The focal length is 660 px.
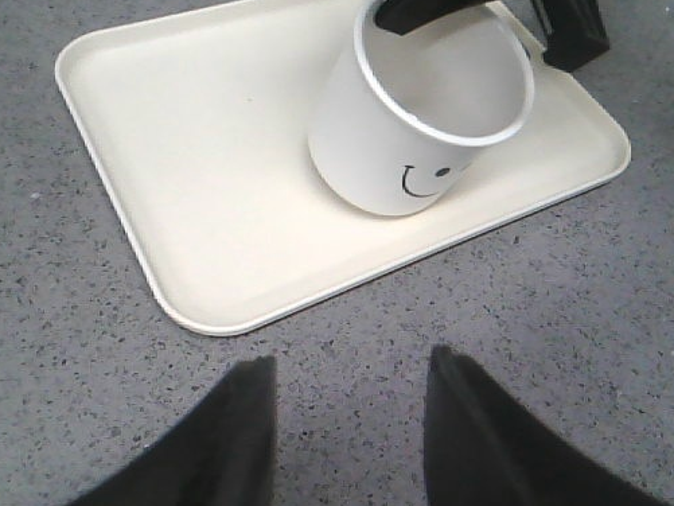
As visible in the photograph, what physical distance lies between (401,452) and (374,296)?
3.14 inches

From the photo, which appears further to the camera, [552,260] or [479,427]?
[552,260]

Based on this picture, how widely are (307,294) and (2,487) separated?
0.152m

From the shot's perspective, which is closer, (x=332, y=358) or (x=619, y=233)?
(x=332, y=358)

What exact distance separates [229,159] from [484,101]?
14.3 cm

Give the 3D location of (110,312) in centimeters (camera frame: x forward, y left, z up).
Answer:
(31.5, 10.6, -2.8)

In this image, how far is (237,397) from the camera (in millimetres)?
101

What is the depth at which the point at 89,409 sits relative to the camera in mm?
289

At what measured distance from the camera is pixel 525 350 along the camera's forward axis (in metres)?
0.333

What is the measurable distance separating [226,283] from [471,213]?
0.144m

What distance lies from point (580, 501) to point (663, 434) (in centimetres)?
28.6

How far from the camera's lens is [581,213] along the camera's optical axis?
39.0 centimetres

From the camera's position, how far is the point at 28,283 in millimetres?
318

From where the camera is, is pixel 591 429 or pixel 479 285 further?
pixel 479 285

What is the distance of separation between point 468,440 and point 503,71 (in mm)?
266

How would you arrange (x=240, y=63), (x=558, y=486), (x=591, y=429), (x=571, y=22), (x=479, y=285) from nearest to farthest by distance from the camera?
(x=558, y=486)
(x=571, y=22)
(x=591, y=429)
(x=479, y=285)
(x=240, y=63)

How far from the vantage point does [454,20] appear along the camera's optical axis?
0.330 meters

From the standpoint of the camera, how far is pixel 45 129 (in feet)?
1.214

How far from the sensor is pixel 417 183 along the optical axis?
0.328 metres

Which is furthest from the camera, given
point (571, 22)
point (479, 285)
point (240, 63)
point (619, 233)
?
point (240, 63)

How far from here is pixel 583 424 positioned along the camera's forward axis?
316 millimetres

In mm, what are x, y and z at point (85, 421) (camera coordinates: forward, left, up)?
(286, 107, -72)

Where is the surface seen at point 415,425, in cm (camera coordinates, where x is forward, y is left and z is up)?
(30.4, -3.6, -7.9)
